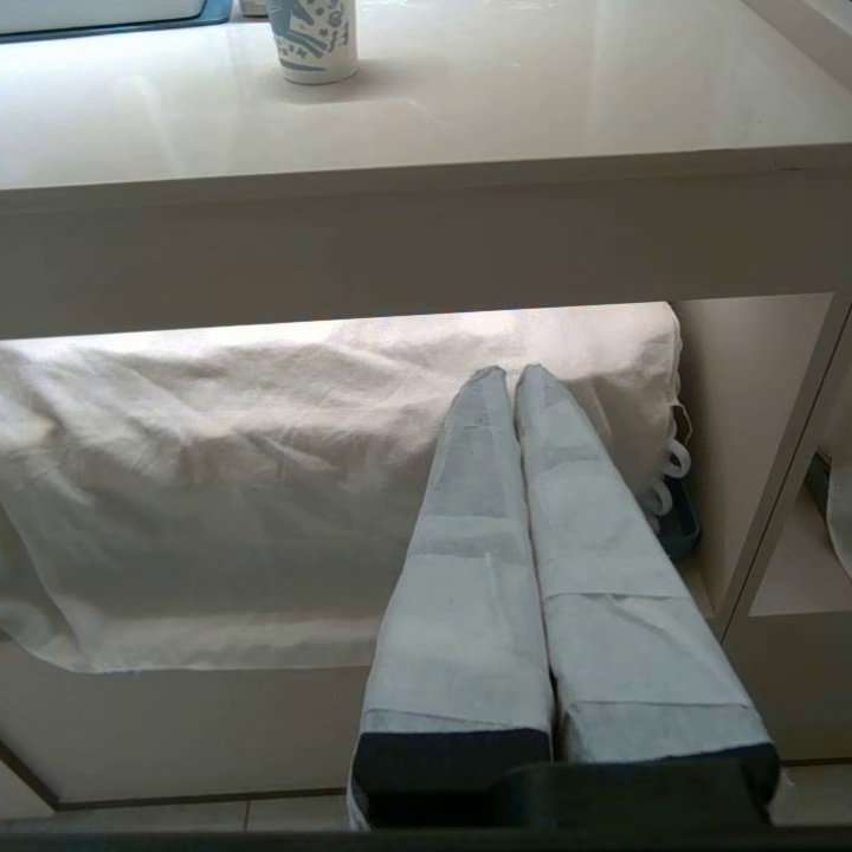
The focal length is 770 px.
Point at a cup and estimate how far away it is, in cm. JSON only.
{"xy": [316, 69], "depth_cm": 51.7}
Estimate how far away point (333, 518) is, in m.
0.76
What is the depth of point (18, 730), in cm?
87.2
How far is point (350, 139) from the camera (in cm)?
45.2
